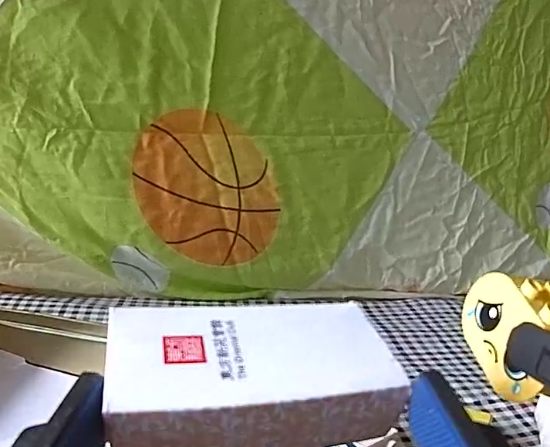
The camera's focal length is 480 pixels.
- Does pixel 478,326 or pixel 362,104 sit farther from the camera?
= pixel 362,104
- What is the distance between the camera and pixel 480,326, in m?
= 0.195
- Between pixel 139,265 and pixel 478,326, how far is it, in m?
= 0.376
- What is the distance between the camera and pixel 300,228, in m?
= 0.512
